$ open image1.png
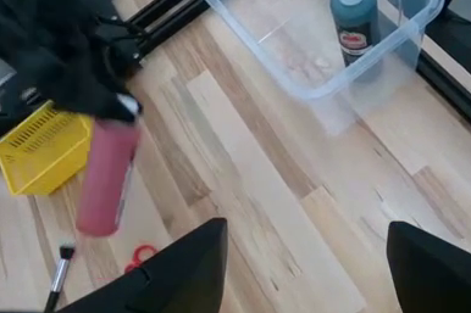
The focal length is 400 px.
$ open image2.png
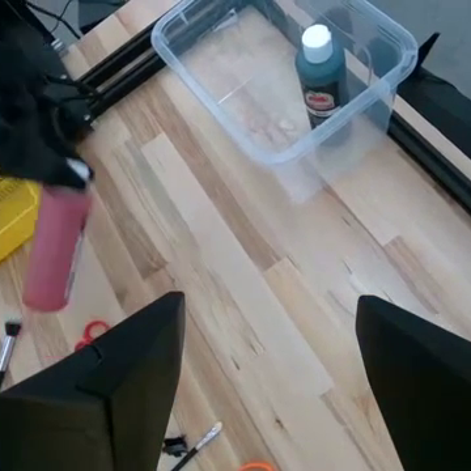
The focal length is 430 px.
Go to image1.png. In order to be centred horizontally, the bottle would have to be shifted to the right.
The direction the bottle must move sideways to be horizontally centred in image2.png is right.
